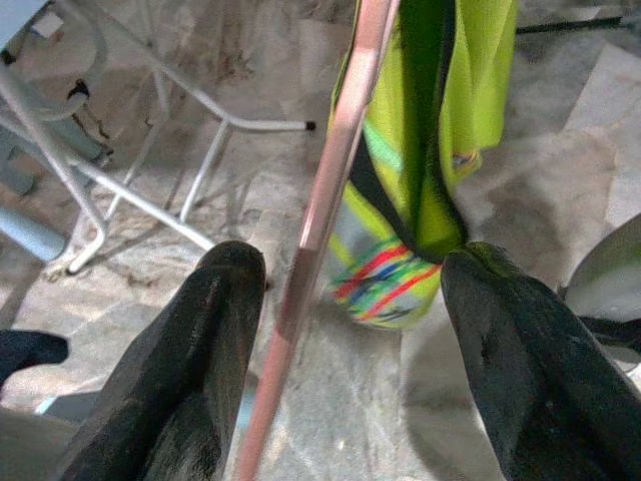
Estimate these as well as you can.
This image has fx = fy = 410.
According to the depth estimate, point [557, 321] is 62 mm from the camera.
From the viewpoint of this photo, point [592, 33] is 1122 mm away.
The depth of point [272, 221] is 1057 mm.
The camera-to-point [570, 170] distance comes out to 935 mm.
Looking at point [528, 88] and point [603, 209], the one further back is point [528, 88].
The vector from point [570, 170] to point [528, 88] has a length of 285 mm.
